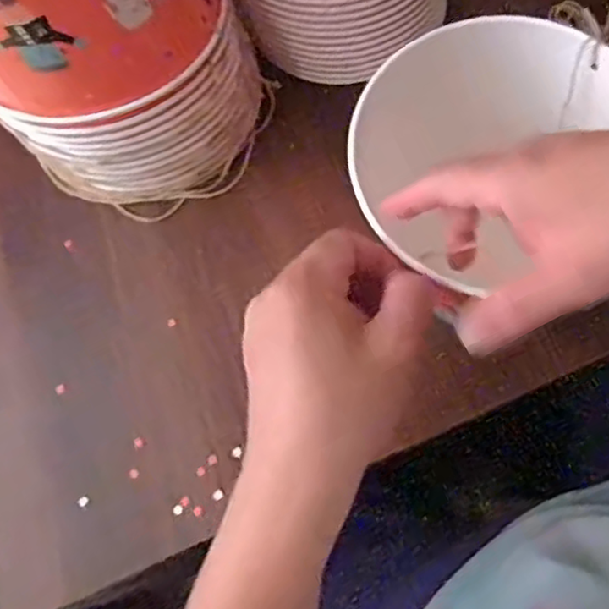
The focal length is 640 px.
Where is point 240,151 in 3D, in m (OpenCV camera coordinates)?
(-0.041, -0.117, 0.486)

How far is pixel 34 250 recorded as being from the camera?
1.652ft

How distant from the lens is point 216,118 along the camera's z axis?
1.482 ft

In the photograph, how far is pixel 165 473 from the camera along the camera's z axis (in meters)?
0.43

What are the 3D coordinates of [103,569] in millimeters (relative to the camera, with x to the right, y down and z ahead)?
(-104, 146, 422)

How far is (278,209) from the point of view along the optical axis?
465 mm

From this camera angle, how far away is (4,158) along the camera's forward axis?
528 millimetres

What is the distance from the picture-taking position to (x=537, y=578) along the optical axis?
43.0 centimetres

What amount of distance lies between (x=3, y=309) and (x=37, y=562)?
0.536 ft

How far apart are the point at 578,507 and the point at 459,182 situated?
348 millimetres

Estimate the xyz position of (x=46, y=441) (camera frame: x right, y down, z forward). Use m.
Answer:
(-0.147, 0.077, 0.450)

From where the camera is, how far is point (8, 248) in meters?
0.51

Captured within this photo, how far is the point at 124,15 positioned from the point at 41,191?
0.652 ft

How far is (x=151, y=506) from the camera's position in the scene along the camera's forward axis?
42.7 centimetres

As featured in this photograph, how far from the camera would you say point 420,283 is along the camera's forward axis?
0.28 m

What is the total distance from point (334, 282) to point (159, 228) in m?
0.24

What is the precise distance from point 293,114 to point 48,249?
196 mm
